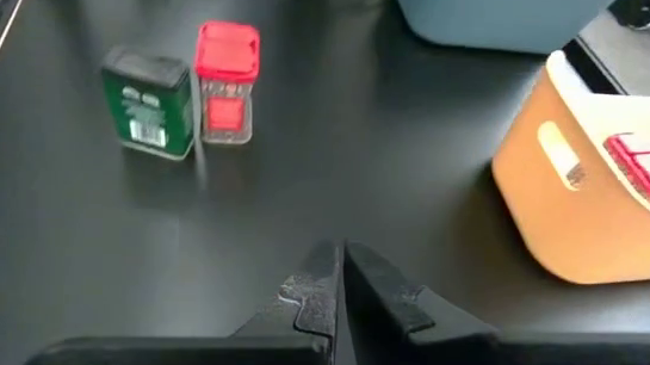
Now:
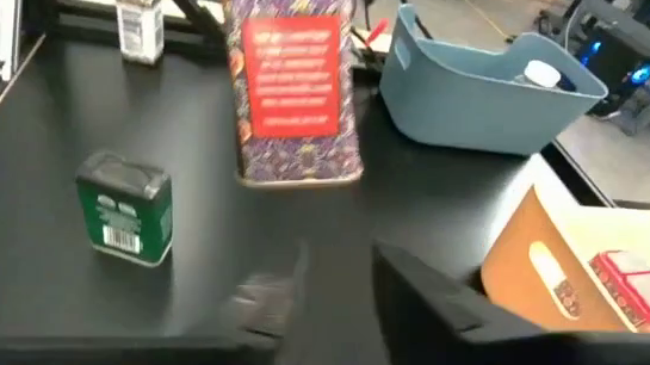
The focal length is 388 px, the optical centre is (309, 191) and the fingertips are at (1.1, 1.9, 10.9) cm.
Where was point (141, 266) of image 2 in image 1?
[167, 160]
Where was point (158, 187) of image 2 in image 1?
[178, 76]
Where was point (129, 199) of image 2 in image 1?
[152, 89]
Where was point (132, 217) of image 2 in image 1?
[156, 109]
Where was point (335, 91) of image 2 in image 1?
out of view
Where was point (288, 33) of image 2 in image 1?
out of view
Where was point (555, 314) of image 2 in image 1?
[562, 192]
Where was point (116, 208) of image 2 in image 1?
[140, 100]
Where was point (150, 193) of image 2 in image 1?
[171, 81]
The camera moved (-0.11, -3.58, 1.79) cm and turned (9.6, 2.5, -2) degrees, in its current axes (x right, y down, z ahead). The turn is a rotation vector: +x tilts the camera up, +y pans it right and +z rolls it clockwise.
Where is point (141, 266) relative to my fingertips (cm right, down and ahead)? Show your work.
Match in image 1: (167, 160)
Lens distortion: small
With the camera's turn undone = (167, 160) rotated by (-9.6, -2.5, 2) degrees = (148, 220)
Shift in y = 220 - 266 = -46 px
Pixels from centre = 220 - 191 = 29 px
Depth = (focal length · move down - pixels from centre · move ahead) / shift = (388 · (-3.58) - 29 · 1.79) / (-46) = (-1389.04 - 51.91) / (-46) = -1440.95 / (-46) = 31.3 cm
Right of the camera ≈ -13.7 cm
Down from the camera ≈ 6.1 cm
Offset = (right, down, depth) - fingertips = (-13.7, 6.1, 31.3) - (1.1, 1.9, 10.9) = (-14.8, 4.2, 20.4) cm
Would closing now pinch that exact spot? no
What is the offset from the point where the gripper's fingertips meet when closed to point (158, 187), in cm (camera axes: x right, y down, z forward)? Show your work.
Match in image 1: (178, 76)
Lens distortion: small
With the camera's turn undone = (178, 76) rotated by (-9.6, -2.5, 2) degrees = (167, 138)
Shift in y = 138 - 187 = -49 px
Pixels from centre = 138 - 191 = -53 px
Depth = (focal length · move down - pixels from centre · move ahead) / shift = (388 · (-3.58) - (-53) · 1.79) / (-49) = (-1389.04 - (-94.87)) / (-49) = -1294.17 / (-49) = 26.4 cm
Right of the camera = (x - centre x) · depth / focal length = (158 - 309) · 26.4 / 388 = -10.3 cm
Down from the camera = (y - centre y) · depth / focal length = (187 - 191) · 26.4 / 388 = -0.3 cm
Offset = (right, down, depth) - fingertips = (-10.3, -0.3, 26.4) - (1.1, 1.9, 10.9) = (-11.4, -2.2, 15.5) cm
Would closing now pinch that exact spot? no
